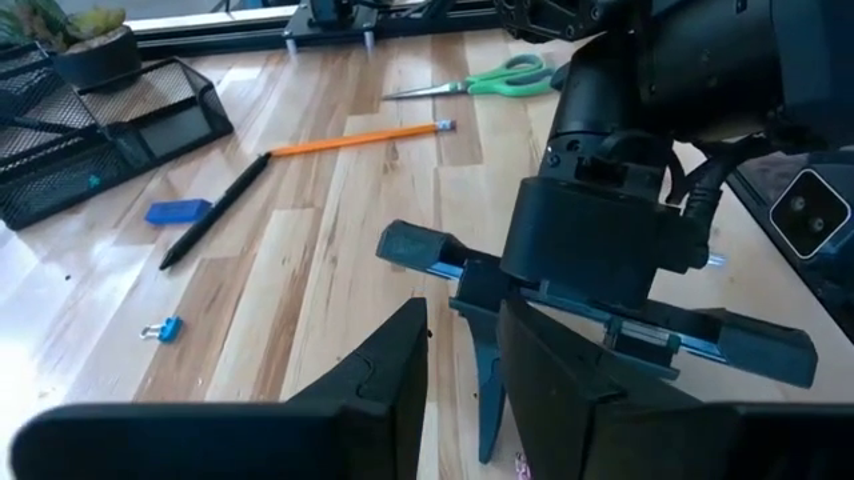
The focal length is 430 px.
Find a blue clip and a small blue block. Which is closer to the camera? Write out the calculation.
Blue clip: at (164, 328), depth ~ 27.1 cm
Small blue block: at (176, 211), depth ~ 34.6 cm
Comparison: 27.1 < 34.6
Closer to the camera: blue clip
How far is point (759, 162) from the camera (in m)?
0.32
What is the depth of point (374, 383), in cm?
6.3
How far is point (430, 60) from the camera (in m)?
0.52
